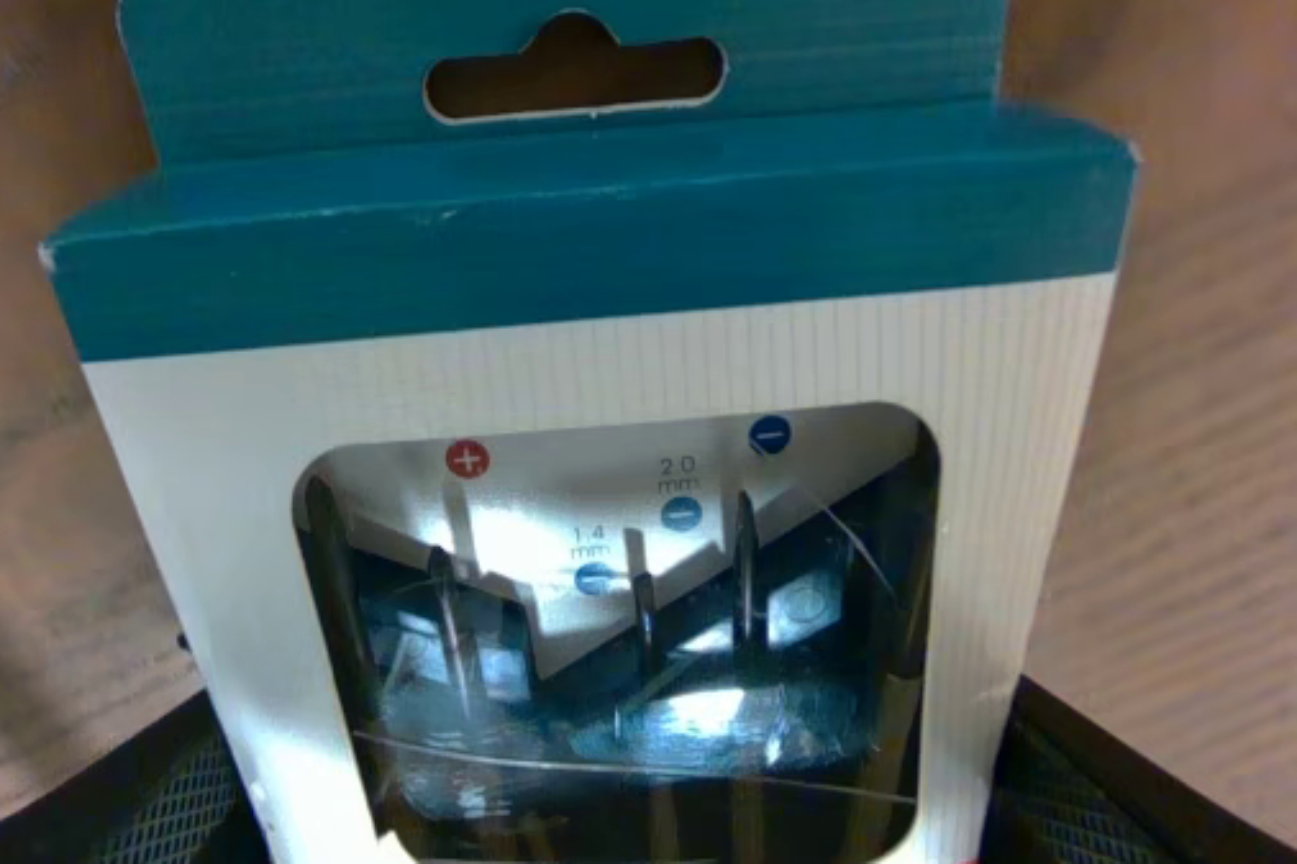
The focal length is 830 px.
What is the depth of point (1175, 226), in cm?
8.2
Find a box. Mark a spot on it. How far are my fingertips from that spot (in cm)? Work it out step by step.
Where the fingertips would meet: pixel (611, 717), depth ~ 9.5 cm
Box: pixel (588, 380), depth ~ 5.7 cm
Forward = object depth - fingertip depth = 5.7 - 9.5 = -3.8 cm
Right of the fingertips ~ -0.1 cm
Down from the fingertips ~ -3.7 cm
Distance = sqrt(forward**2 + right**2 + down**2) = sqrt((-3.8)**2 + (-0.1)**2 + (-3.7)**2) = 5.3 cm
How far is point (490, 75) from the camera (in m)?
0.062
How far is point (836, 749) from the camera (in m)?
0.073
